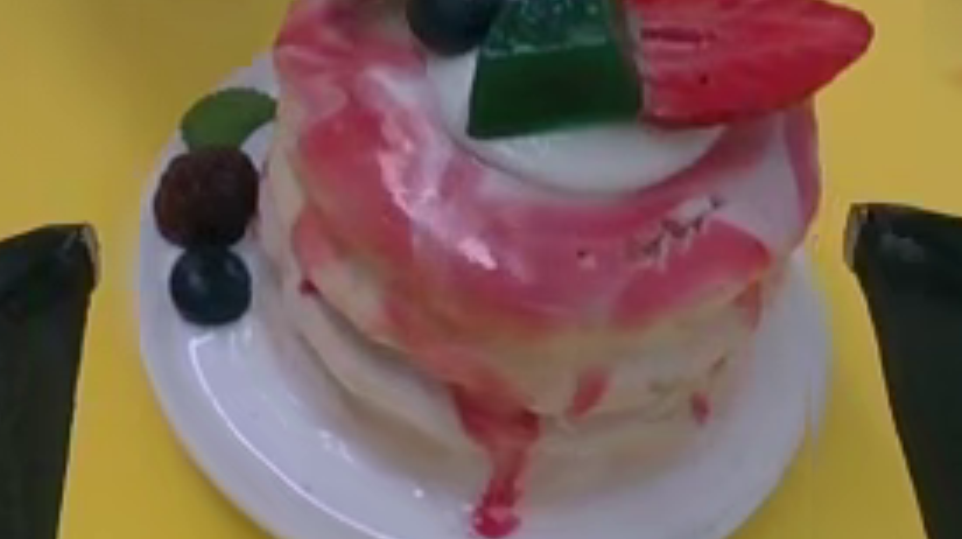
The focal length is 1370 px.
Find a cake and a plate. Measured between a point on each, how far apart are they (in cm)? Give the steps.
Cake: pixel (529, 211), depth ≈ 18.5 cm
Plate: pixel (250, 404), depth ≈ 22.6 cm
Offset across the image ≈ 5.4 cm
Depth offset = 22.6 - 18.5 = 4.1 cm
Distance = √(offset across the image² + depth offset²) = √(5.4² + 4.1²) = 6.8 cm
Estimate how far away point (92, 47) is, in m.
0.287
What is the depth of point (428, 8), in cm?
19.6
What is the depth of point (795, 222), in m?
0.195
